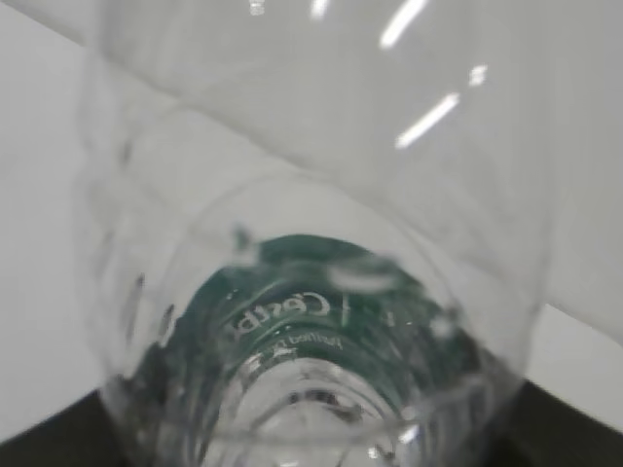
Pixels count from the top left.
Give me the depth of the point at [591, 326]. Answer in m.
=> 0.544 metres.
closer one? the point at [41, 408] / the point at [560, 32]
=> The point at [41, 408].
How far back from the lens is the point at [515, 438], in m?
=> 0.064 metres.
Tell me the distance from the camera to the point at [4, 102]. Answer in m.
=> 0.482 metres.
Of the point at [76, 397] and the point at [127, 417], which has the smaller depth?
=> The point at [127, 417].
